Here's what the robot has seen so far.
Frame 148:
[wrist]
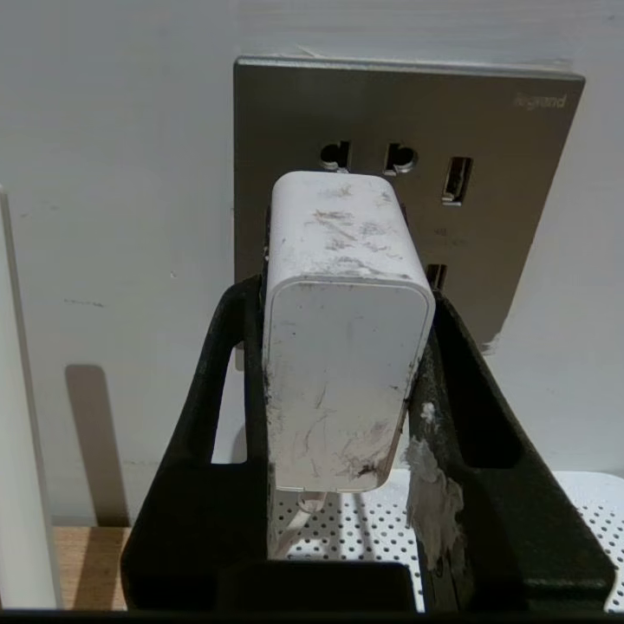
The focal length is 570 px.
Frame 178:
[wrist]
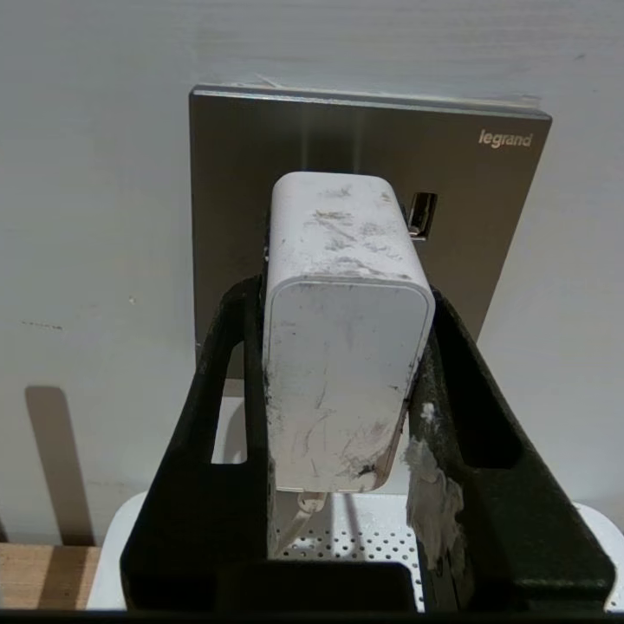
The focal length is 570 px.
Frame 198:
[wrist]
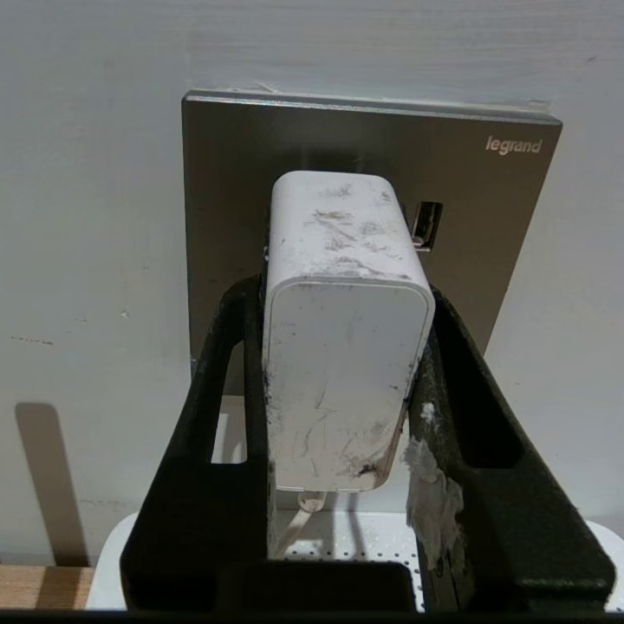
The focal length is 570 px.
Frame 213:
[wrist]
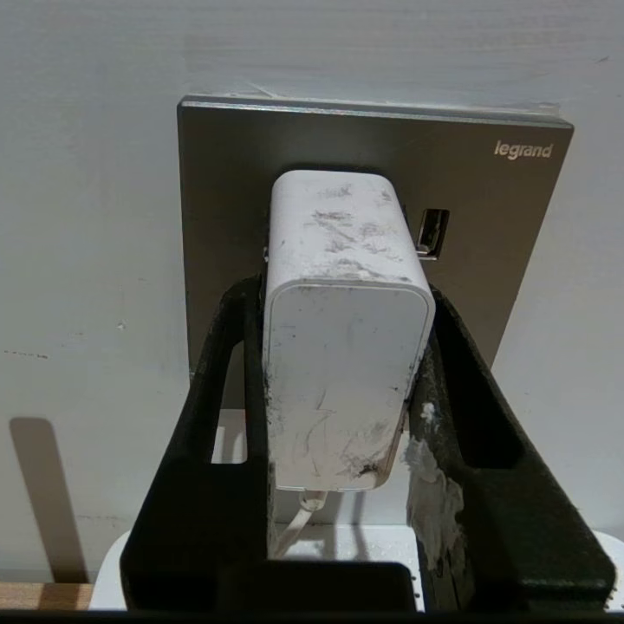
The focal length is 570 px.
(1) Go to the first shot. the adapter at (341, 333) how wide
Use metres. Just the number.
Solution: 0.029
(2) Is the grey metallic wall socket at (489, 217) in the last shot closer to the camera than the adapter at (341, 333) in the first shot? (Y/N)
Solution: N
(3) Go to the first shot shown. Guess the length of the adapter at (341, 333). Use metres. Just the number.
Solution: 0.071
